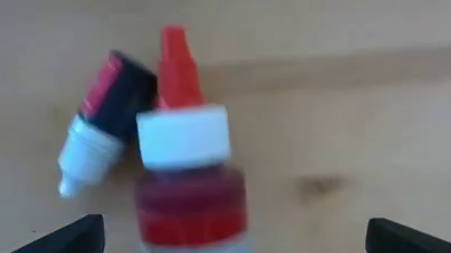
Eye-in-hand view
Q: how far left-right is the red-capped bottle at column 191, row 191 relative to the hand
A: Measured sideways from the fingers, the position of the red-capped bottle at column 191, row 191 is 1.3cm to the left.
